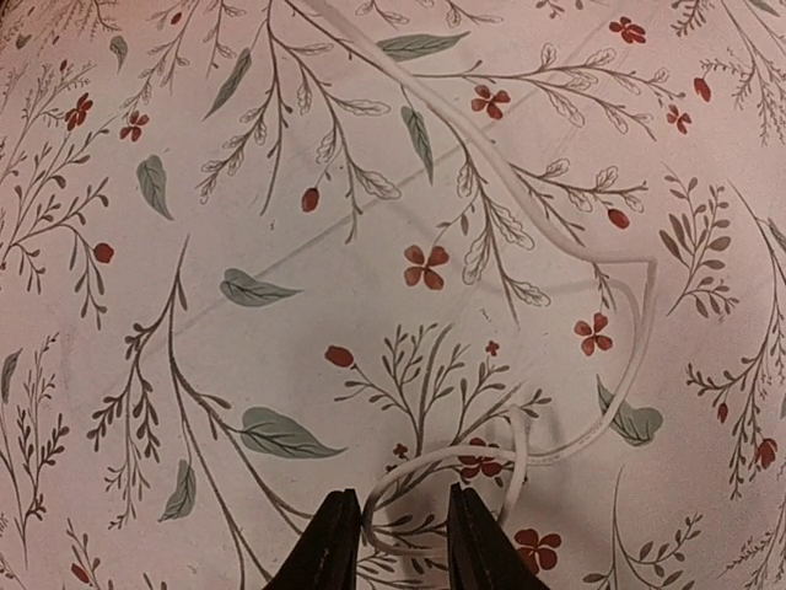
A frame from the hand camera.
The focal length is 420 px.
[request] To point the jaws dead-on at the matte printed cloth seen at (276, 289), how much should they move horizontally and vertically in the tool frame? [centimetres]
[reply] left by 3.7 cm, up by 3.5 cm
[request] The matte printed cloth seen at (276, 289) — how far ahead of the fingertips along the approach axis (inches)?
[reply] 2.0 in
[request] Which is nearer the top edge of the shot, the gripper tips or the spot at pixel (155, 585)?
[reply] the gripper tips
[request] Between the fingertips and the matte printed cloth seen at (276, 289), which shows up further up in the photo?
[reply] the matte printed cloth seen at (276, 289)
